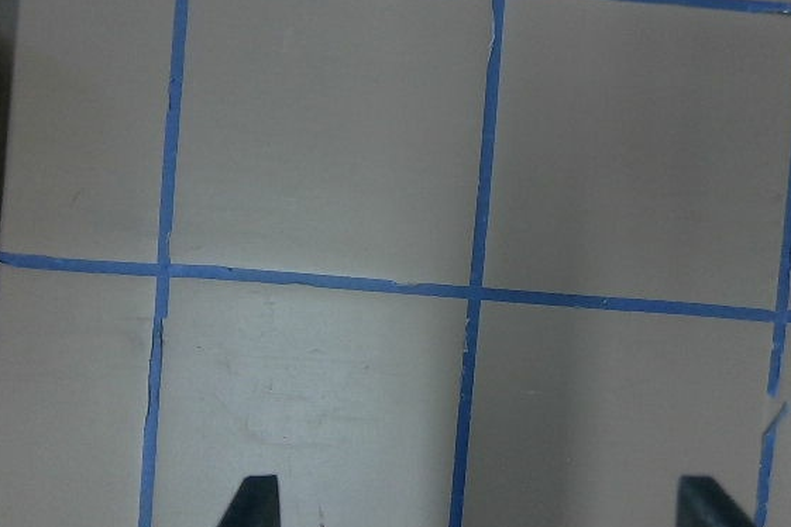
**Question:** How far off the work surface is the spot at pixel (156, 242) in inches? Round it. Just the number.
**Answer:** 0

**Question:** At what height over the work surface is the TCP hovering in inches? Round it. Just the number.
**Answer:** 14

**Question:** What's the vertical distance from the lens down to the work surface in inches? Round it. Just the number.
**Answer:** 20

